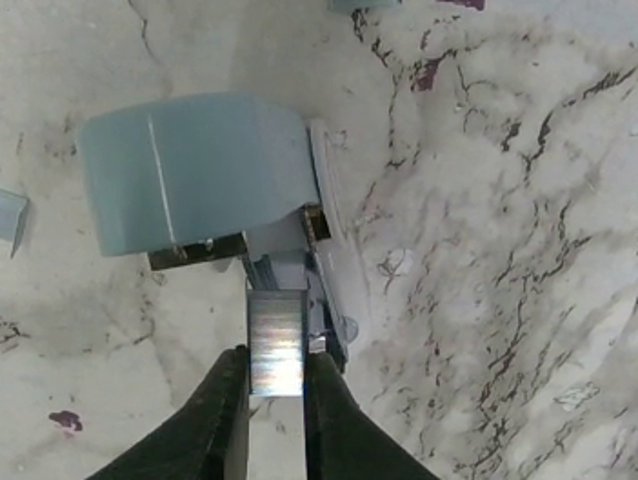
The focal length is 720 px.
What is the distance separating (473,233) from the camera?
0.162m

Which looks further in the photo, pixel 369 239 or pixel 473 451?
pixel 473 451

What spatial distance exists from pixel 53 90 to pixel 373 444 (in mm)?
97

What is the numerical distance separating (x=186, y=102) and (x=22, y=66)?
0.259ft

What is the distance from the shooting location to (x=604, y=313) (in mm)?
176

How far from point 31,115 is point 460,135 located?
0.289 feet

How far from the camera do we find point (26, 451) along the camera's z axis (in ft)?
0.679

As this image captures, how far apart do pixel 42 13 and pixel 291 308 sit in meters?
0.075

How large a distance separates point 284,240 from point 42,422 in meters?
0.102

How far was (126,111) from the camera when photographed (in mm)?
77

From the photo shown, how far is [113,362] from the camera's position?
7.33 inches

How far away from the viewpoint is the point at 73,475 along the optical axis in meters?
0.213

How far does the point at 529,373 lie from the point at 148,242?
0.452 ft

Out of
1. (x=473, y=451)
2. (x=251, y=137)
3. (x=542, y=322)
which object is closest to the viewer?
(x=251, y=137)

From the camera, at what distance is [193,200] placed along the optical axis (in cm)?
7.7

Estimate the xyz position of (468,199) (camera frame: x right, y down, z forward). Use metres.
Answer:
(0.033, -0.009, 0.157)

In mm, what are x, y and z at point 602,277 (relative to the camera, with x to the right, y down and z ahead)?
(68, 9, 170)

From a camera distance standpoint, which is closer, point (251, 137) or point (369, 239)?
point (251, 137)

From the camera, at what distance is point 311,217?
14.6 centimetres

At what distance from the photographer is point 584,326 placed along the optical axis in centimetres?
17.9

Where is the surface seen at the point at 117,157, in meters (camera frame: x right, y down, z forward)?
(-0.022, -0.009, 0.077)

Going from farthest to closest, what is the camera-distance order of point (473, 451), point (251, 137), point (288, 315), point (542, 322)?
1. point (473, 451)
2. point (542, 322)
3. point (288, 315)
4. point (251, 137)

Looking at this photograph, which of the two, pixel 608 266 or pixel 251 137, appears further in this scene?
pixel 608 266
